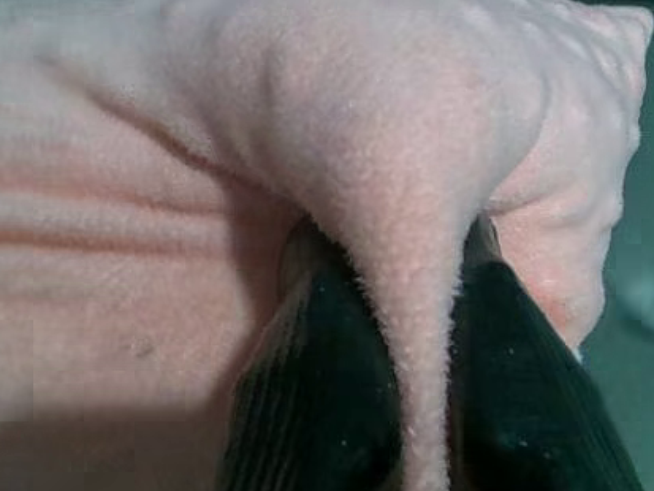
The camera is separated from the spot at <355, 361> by 63 mm.
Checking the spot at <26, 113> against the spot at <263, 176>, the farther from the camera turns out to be the spot at <26, 113>.
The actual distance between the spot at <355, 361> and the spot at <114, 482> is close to 51 mm.
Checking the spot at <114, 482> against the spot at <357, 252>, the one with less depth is the spot at <357, 252>.
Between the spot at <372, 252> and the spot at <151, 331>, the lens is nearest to the spot at <372, 252>.
